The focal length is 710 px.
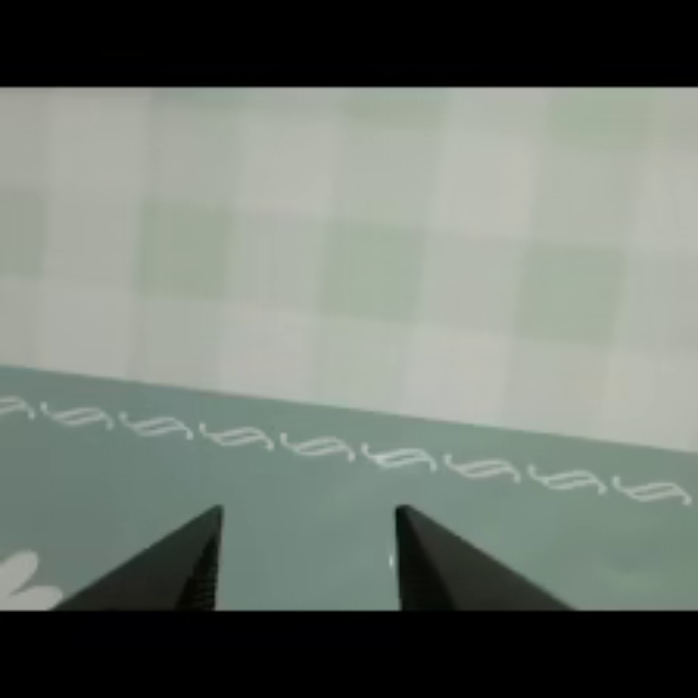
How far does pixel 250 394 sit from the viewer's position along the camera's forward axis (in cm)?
31.6

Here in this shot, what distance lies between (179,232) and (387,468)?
0.138 metres

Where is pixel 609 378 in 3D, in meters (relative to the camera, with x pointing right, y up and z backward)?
(0.131, 0.004, -0.307)

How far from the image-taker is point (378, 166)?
297 millimetres

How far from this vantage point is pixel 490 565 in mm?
151

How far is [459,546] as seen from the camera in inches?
6.41

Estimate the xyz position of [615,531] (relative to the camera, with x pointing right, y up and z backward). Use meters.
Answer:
(0.138, -0.063, -0.315)

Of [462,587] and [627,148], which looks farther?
[627,148]

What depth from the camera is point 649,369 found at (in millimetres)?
305

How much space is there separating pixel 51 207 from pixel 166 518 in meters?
0.147

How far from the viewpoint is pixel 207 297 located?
310 millimetres

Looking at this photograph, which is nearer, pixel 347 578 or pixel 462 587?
pixel 462 587

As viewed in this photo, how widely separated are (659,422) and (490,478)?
0.075m

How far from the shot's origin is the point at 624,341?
30.4 centimetres

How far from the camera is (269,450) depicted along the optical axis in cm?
32.0

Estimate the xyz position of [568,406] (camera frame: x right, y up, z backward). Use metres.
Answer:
(0.115, -0.008, -0.309)

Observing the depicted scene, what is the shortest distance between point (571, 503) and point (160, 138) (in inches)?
9.33

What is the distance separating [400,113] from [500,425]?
138 mm

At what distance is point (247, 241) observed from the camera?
306 millimetres

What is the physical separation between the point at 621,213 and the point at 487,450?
11.3 centimetres
